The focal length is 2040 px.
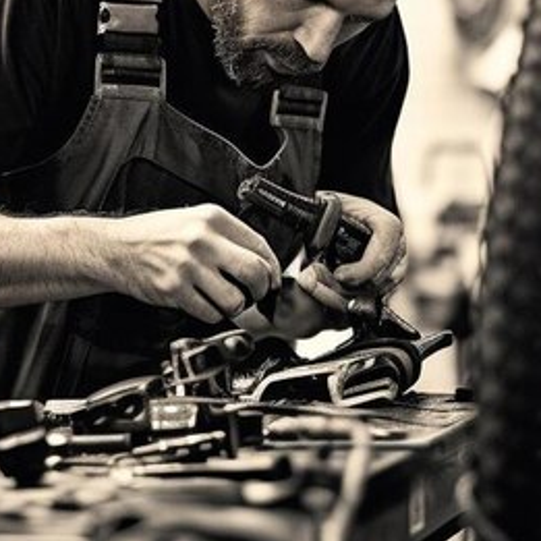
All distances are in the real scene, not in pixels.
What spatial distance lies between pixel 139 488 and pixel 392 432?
338mm

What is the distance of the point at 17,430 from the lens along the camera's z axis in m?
1.76

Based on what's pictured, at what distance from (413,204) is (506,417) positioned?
486 cm

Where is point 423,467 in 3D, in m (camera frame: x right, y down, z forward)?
(0.14, 0.17, 1.81)

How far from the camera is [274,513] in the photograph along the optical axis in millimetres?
1485

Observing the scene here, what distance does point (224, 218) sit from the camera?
2.09m

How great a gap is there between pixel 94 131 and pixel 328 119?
432 millimetres

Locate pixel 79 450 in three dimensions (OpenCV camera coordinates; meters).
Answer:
(-0.17, 0.16, 1.84)

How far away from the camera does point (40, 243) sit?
226 centimetres

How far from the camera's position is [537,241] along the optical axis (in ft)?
4.74

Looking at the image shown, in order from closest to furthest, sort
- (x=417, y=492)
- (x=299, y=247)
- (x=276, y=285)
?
1. (x=417, y=492)
2. (x=276, y=285)
3. (x=299, y=247)

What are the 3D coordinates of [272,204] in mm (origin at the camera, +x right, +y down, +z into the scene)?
(2, -73, 2243)

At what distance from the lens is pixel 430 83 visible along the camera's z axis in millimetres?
6341

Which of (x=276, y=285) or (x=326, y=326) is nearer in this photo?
(x=276, y=285)

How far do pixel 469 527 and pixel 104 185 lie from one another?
0.94 m

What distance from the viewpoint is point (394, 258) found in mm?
2523

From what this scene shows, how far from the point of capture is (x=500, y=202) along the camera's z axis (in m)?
1.47

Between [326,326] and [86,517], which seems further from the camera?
[326,326]

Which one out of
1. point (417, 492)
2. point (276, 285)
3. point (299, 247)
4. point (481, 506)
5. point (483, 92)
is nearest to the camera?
point (481, 506)

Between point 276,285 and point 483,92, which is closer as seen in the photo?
point 276,285

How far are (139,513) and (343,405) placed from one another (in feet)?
2.60

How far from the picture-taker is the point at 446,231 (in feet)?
20.2

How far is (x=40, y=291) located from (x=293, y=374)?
14.6 inches
